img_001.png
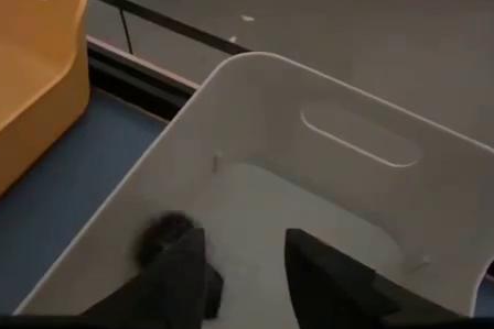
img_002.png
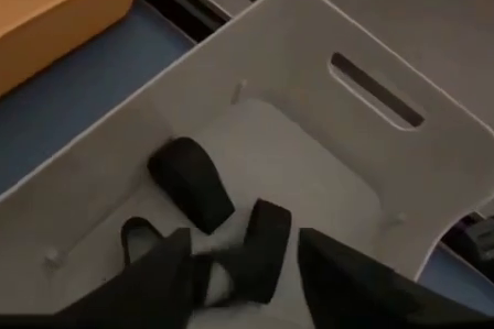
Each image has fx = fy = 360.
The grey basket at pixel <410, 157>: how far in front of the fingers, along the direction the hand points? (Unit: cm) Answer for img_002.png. Around 9.5 cm.
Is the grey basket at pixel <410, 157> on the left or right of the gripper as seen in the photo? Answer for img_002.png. Right.
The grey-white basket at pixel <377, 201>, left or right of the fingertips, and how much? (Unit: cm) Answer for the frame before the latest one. 7.9 cm to the right.
